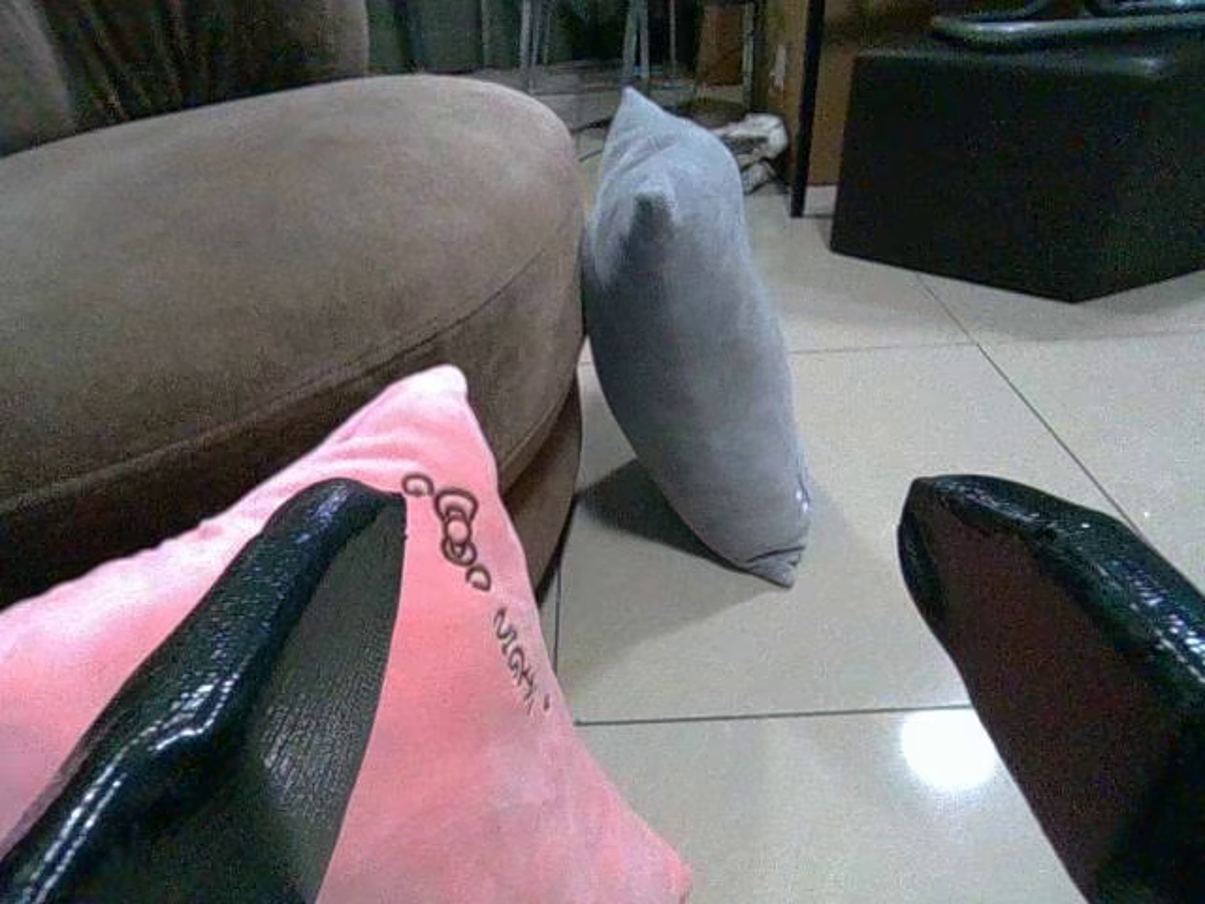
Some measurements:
Would you mind estimating how wide the grey pillow seen at (688, 347) is?
(A) 101 mm
(B) 70 mm
(C) 49 mm
(D) 144 mm
(D)
What is the real-world size of the grey pillow seen at (688, 347) at its longest?
(A) 754 mm
(B) 425 mm
(C) 1337 mm
(B)
Measure how far the pink pillow seen at (482, 801) and the grey pillow seen at (688, 347) are from each other.
(A) 474 mm
(B) 335 mm
(B)
Quick one: depth of the grey pillow seen at (688, 347)?
(A) 294 mm
(B) 548 mm
(B)
